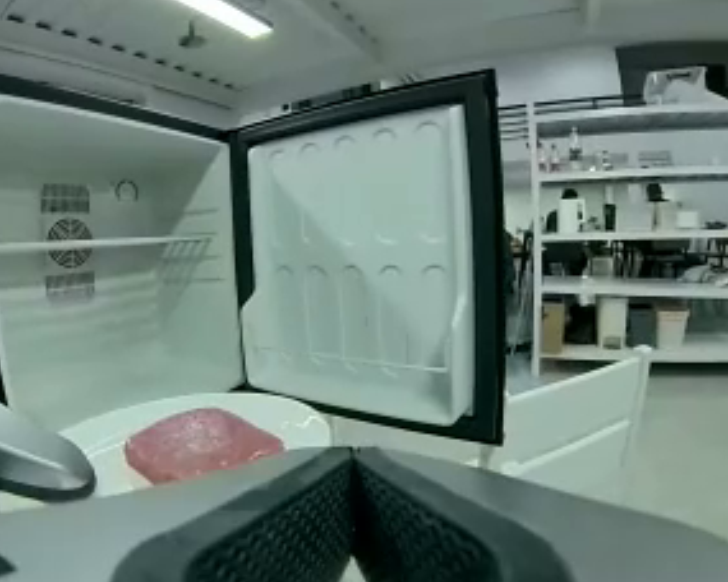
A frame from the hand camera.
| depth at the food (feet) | 0.6 |
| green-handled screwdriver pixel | No green-handled screwdriver in view. |
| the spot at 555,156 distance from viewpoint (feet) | 8.7 |
